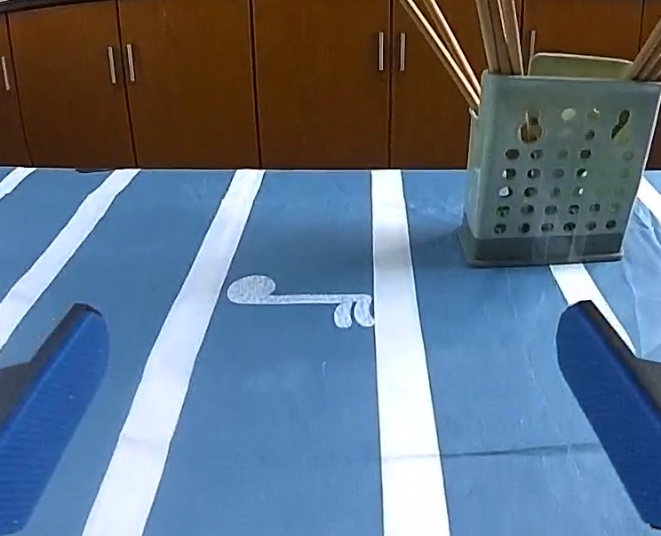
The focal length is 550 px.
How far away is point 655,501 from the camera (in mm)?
70

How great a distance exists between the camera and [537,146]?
32.2 cm

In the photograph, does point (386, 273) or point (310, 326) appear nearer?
point (310, 326)

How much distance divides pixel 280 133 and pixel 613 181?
1221 millimetres

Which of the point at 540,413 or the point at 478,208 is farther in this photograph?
the point at 478,208

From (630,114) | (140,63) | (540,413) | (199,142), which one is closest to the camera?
(540,413)

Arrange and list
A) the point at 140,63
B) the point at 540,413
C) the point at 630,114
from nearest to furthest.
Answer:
the point at 540,413
the point at 630,114
the point at 140,63

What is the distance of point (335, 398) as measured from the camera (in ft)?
0.918

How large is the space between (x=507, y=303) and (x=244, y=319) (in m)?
0.166

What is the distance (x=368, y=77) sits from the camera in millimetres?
1384

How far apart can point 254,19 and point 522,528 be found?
134.3 cm

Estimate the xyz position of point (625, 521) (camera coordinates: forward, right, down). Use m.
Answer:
(0.201, 0.129, 0.121)

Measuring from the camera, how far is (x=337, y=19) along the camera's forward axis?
4.244ft

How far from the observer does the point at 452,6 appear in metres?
1.278

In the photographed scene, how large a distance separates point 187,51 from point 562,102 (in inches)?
48.89

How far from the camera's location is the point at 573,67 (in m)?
0.342

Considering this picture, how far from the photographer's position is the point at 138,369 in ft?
0.963

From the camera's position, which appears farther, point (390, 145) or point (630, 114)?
point (390, 145)

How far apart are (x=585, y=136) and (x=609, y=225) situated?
3.15 inches

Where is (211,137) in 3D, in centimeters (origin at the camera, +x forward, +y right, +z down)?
(146.9, -33.6, -35.9)

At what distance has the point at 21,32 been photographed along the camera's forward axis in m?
1.267

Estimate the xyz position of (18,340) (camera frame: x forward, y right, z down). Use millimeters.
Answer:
(305, -196, 54)

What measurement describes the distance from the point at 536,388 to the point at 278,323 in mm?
154
